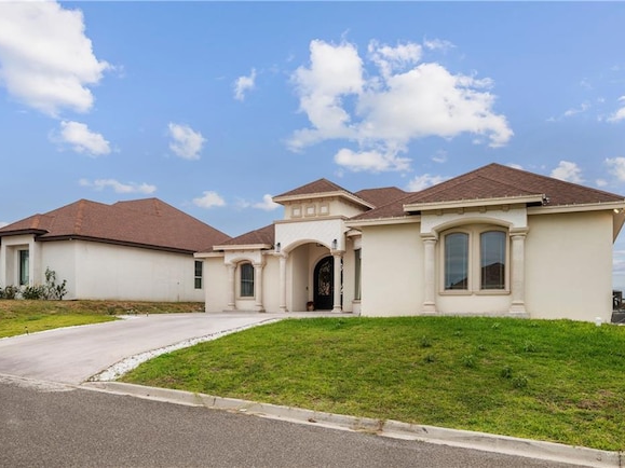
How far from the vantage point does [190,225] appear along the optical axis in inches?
1409

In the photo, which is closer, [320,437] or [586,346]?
[320,437]

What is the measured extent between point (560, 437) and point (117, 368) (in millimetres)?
8984

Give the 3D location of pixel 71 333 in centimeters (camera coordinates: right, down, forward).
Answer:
(-787, 327, 1645)

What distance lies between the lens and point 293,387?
8876 millimetres

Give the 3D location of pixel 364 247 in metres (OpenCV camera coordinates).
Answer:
(1.85, 0.48, 17.70)

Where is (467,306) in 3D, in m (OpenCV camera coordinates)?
(4.89, 2.29, 15.57)

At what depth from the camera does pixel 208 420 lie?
764 cm

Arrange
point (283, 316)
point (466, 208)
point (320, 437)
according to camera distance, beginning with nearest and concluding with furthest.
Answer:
point (320, 437)
point (466, 208)
point (283, 316)

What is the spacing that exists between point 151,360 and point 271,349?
9.09 feet

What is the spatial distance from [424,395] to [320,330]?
574 centimetres

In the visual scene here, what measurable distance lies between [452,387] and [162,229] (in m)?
27.2

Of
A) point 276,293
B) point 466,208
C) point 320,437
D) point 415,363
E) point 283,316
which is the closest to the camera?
point 320,437

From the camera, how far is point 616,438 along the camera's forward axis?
6.48 meters

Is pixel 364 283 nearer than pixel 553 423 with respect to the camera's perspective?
No

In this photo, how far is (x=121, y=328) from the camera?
57.0 ft

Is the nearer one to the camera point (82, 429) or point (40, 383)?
point (82, 429)

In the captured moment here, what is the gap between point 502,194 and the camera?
1484cm

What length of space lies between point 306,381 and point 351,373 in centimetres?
88

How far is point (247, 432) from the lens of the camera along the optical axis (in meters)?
6.96

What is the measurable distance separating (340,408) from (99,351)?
8132 mm

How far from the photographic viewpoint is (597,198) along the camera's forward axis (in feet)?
47.2

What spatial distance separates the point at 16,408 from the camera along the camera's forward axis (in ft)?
27.1
